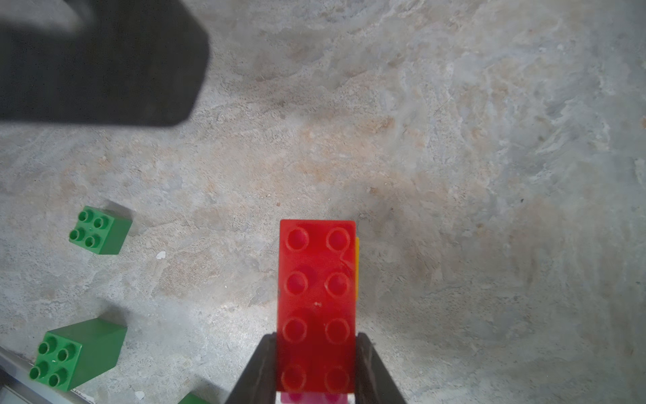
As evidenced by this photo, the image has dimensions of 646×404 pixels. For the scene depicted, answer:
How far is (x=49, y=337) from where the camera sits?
174 millimetres

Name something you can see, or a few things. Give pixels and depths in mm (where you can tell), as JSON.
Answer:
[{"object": "red brick", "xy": [317, 279], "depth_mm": 86}, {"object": "pink brick", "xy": [314, 398]}]

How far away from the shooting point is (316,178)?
0.213 metres

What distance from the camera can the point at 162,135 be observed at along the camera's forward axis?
9.17 inches

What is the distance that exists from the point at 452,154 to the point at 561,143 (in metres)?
0.095

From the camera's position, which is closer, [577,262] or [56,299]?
[577,262]

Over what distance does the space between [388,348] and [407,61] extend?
25.0 centimetres

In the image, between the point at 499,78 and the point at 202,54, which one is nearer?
the point at 499,78

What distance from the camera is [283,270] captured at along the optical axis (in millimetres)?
87

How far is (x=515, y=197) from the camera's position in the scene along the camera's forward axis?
0.199 meters

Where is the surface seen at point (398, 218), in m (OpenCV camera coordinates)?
(0.075, 0.005, 0.203)

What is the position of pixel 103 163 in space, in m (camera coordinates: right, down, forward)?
(-0.216, -0.048, 0.233)

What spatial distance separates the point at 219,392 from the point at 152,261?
124 millimetres

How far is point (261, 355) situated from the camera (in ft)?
0.263

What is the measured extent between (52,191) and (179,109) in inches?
5.96

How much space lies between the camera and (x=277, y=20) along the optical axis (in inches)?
9.63

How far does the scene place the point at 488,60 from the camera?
0.722 feet

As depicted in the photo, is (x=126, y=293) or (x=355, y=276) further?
(x=126, y=293)
